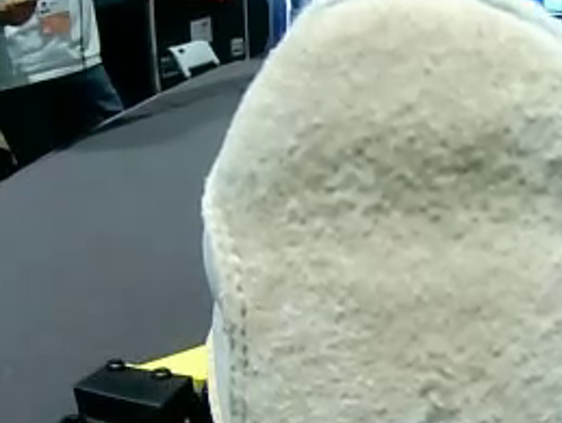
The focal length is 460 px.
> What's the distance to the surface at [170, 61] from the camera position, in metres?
Estimated at 2.051 metres.
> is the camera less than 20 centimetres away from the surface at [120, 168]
no
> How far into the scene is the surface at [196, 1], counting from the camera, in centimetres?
Looks like 215.7 centimetres.
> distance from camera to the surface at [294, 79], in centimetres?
Depth: 6.1 centimetres.
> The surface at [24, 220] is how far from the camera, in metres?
About 0.306 metres.
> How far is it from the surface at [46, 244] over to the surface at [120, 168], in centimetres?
Somewhere around 13.1 centimetres.
